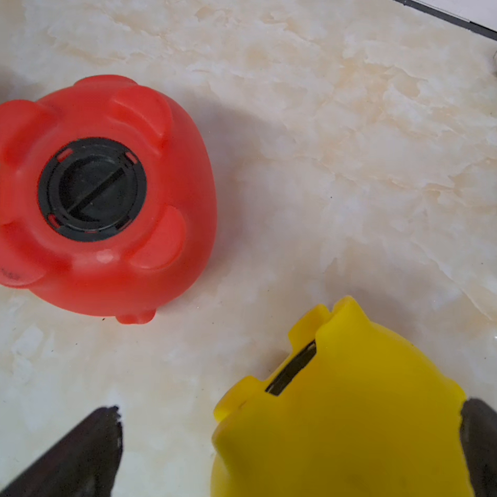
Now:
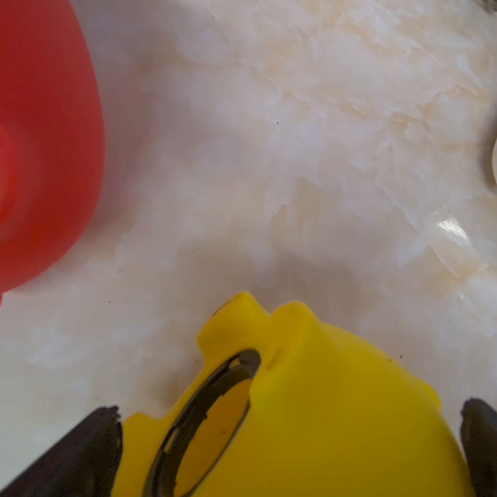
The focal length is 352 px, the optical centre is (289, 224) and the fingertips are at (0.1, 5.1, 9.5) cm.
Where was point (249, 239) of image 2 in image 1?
[309, 283]
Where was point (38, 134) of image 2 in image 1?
[191, 214]
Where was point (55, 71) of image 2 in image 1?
[198, 182]
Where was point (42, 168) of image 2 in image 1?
[192, 231]
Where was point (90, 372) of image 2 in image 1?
[199, 370]
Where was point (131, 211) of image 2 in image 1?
[228, 262]
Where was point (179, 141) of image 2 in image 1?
[260, 213]
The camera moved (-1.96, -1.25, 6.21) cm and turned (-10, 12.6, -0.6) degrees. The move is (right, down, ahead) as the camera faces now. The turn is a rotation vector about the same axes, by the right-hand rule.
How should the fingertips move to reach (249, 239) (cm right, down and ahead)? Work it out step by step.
Match in image 1: (309, 283)
Lens distortion: small
Corrected for the turn = (309, 283) rotated by (10, -12.6, 0.6) degrees = (231, 221)
Parallax in x = 231 - 249 = -18 px
Pixels from centre = 231 - 289 = -58 px
Depth = (focal length * move right - pixels from centre * move ahead) / parallax = (352 * (-1.96) - (-58) * 6.21) / (-18) = (-689.92 - (-360.18)) / (-18) = -329.74 / (-18) = 18.3 cm
Right of the camera = (x - centre x) * depth / focal length = (249 - 289) * 18.3 / 352 = -2.1 cm
Down from the camera = (y - centre y) * depth / focal length = (239 - 224) * 18.3 / 352 = 0.8 cm
Offset = (right, down, depth) - fingertips = (-2.1, 0.8, 18.3) - (0.1, 5.1, 9.5) = (-2.2, -4.3, 8.8) cm
Is that point where the fingertips would close? no
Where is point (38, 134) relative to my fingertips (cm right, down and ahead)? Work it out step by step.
Match in image 1: (191, 214)
Lens distortion: small
Corrected for the turn = (191, 214) rotated by (10, -12.6, 0.6) degrees = (98, 146)
Parallax in x = 98 - 38 = 60 px
Pixels from centre = 98 - 289 = -191 px
Depth = (focal length * move right - pixels from centre * move ahead) / parallax = (352 * (-1.96) - (-191) * 6.21) / 60 = (-689.92 - (-1186.11)) / 60 = 496.19 / 60 = 8.3 cm
Right of the camera = (x - centre x) * depth / focal length = (38 - 289) * 8.3 / 352 = -5.9 cm
Down from the camera = (y - centre y) * depth / focal length = (134 - 224) * 8.3 / 352 = -2.1 cm
Offset = (right, down, depth) - fingertips = (-5.9, -2.1, 8.3) - (0.1, 5.1, 9.5) = (-6.0, -7.2, -1.2) cm
Is that point where the fingertips would close? no
